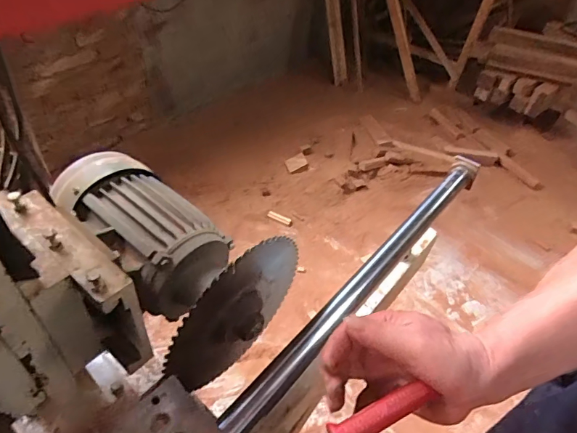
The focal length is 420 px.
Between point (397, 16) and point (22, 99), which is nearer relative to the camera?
point (22, 99)

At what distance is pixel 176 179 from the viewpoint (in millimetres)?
1791

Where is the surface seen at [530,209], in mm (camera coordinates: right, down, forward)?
(1041, -30, 1807)

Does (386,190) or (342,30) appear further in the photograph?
(342,30)

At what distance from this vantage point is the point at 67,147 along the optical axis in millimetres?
1747

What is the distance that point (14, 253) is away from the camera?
0.473 meters

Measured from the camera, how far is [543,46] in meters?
1.968

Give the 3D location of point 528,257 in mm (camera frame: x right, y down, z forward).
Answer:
(939, 160, 1639)

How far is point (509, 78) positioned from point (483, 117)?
0.662 feet

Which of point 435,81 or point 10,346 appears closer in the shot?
point 10,346

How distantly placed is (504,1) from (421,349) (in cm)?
227.5

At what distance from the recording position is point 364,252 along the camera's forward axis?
1581 mm

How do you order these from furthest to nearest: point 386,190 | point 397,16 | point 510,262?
1. point 397,16
2. point 386,190
3. point 510,262

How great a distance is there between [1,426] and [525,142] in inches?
87.07

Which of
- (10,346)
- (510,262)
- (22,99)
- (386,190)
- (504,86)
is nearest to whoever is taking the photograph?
(10,346)

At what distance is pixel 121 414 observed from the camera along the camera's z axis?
0.395 metres

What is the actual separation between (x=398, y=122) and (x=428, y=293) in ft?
3.197

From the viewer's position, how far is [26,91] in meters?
1.464

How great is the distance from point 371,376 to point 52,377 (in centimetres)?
41.8

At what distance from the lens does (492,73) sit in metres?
1.992

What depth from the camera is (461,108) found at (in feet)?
7.173

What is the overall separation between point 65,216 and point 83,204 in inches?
2.37

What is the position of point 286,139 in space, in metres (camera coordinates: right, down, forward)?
(-0.010, -0.358, 1.960)
